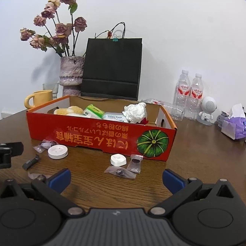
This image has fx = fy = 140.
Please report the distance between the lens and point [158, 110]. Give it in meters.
approx. 0.463 meters

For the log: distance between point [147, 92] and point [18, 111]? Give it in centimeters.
approx. 101.0 centimeters

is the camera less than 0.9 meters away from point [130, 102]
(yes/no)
yes

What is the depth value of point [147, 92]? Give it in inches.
approx. 27.2 inches

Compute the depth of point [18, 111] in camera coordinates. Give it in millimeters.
approx. 926 millimeters

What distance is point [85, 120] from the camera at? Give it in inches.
approx. 10.2 inches

